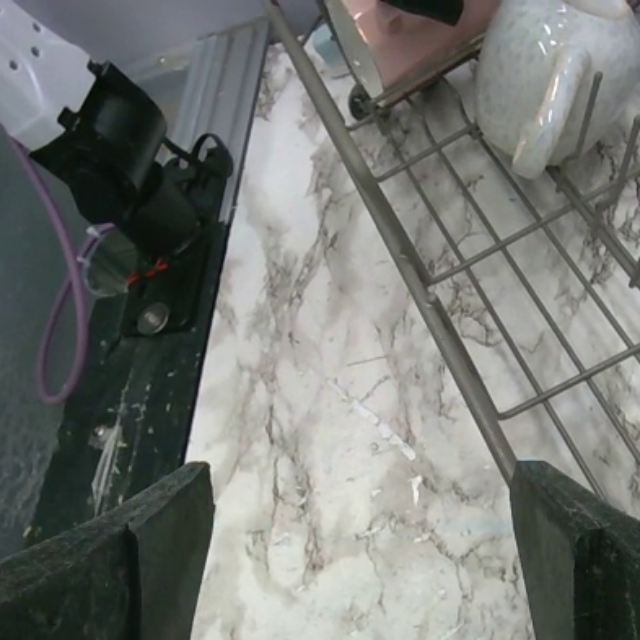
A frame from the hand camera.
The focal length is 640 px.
### If the gripper needs to reach the handle, does it go left or right from the camera's viewpoint?
right

### To centre the handle in the frame, would a right or left pan of the camera help?
right

### If this photo were flipped horizontally, would the white mug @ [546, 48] appear on the right or left side of the gripper?
left

### The white mug should sit in the middle of the final image. Trimming is not allowed, only adding canvas: which side, left or right?
right

